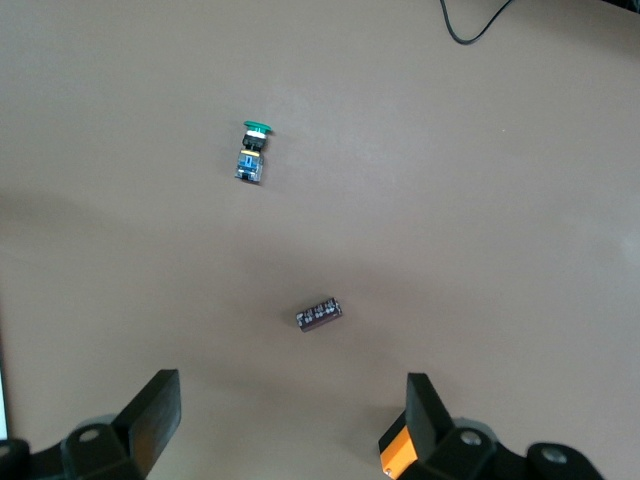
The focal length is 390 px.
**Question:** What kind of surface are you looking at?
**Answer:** It is a plain, smooth, greyish-beige surface.

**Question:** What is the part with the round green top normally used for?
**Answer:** Pressing to switch an electrical circuit

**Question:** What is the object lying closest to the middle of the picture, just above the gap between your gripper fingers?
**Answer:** A small dark cylindrical capacitor

**Question:** Point (359, 48) to the point at pixel (320, 314), how far?
**Answer:** 374mm.

